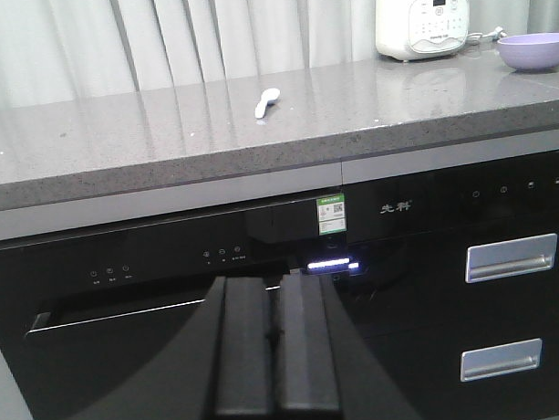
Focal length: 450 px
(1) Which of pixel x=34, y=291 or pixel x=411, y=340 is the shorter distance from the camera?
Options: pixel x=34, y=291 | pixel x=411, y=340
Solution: pixel x=34, y=291
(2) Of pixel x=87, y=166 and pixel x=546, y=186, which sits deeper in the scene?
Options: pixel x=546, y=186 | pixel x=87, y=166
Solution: pixel x=546, y=186
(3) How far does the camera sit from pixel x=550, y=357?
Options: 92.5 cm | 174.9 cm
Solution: 92.5 cm
